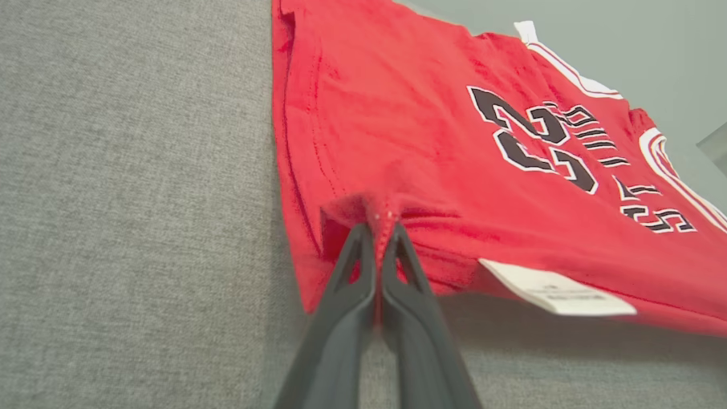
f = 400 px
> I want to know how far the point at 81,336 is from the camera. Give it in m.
Seen from the camera, the point at 81,336 lies at a depth of 0.116 m.
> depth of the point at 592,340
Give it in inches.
The camera is separated from the point at 592,340 by 7.9 in.
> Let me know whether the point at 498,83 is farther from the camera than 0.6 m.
No.
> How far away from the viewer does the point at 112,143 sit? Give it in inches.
The distance from the camera to the point at 112,143 is 6.0 in.
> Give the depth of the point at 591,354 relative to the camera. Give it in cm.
The distance between the lens and the point at 591,354 is 19.6 cm.
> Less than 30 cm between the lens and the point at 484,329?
Yes.
